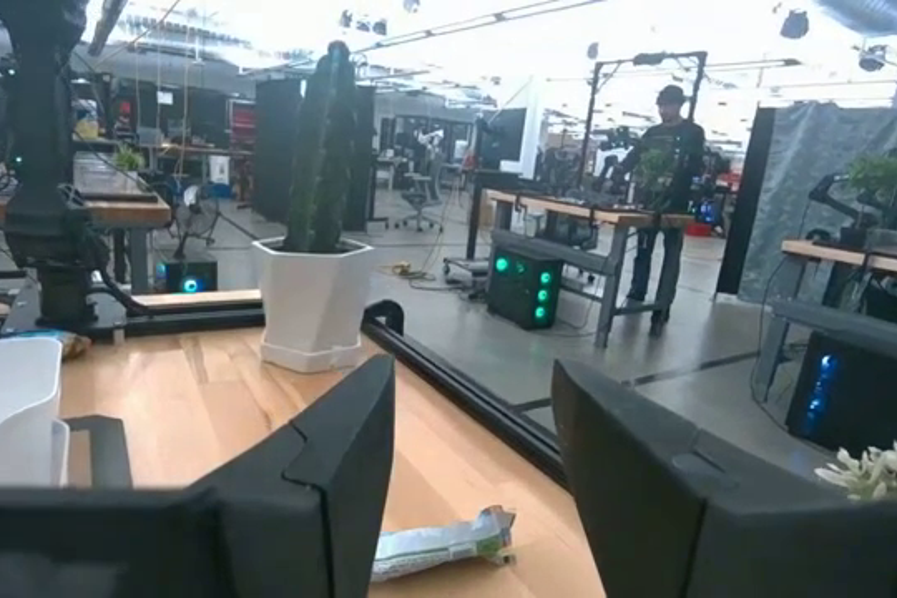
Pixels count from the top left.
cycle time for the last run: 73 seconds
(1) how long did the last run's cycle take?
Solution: 73 seconds
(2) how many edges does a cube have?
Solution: 12
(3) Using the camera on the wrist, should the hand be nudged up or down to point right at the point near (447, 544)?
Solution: Looks like down.
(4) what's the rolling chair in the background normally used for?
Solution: sitting at a desk
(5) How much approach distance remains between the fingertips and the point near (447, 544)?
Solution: The point near (447, 544): 16.5 cm.
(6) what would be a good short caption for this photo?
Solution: robot gripper over a workshop table
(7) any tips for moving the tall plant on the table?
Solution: lift it by the pot, avoid the spines
